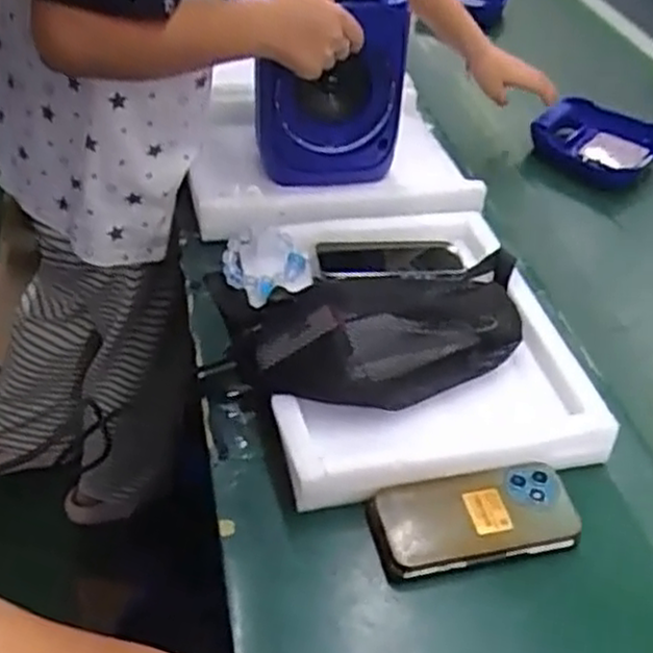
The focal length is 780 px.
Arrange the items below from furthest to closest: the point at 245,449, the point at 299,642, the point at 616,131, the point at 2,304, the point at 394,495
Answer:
1. the point at 2,304
2. the point at 616,131
3. the point at 245,449
4. the point at 394,495
5. the point at 299,642

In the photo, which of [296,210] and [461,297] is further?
[296,210]

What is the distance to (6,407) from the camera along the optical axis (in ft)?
4.562

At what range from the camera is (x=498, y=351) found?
2.408 ft

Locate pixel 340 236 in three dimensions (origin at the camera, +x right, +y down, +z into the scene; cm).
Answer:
(1.6, -9.9, 87.1)

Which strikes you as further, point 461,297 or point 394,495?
point 461,297

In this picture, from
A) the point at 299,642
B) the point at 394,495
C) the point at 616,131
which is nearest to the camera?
the point at 299,642

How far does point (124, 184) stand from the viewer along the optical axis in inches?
36.07

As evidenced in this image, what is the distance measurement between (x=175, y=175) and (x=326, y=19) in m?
0.267

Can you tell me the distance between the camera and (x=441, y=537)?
1.949 feet

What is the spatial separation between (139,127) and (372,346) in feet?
1.299

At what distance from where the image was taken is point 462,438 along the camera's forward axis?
65.2 centimetres

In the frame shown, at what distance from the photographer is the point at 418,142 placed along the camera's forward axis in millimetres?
1148

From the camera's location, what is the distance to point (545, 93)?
1.080 m

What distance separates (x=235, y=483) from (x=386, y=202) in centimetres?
40.8

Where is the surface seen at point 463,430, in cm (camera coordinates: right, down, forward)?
(11.9, 9.0, 66.3)

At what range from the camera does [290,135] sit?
94.6cm

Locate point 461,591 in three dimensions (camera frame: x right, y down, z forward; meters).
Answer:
(0.103, 0.202, 0.578)

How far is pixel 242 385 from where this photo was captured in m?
0.734

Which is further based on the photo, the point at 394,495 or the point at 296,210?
the point at 296,210

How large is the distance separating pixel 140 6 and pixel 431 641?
1.845 ft

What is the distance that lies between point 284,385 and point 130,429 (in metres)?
0.704

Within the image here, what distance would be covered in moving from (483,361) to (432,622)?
0.261 metres
